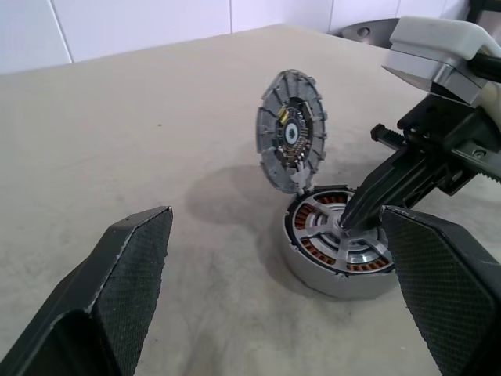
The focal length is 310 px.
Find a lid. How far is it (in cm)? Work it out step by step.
Position in the image: (291, 135)
Edges: (288, 193), (294, 70)
Size in pixels = √((294 − 288)² + (193 − 70)²) = 123 px
Real size ≈ 8.7 cm
Distance = focal length × real size ÷ size in pixels = 310 × 8.7 ÷ 123 = 21.9 cm
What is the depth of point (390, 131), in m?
0.230
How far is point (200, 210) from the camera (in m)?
0.260
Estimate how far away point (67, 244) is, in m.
0.230
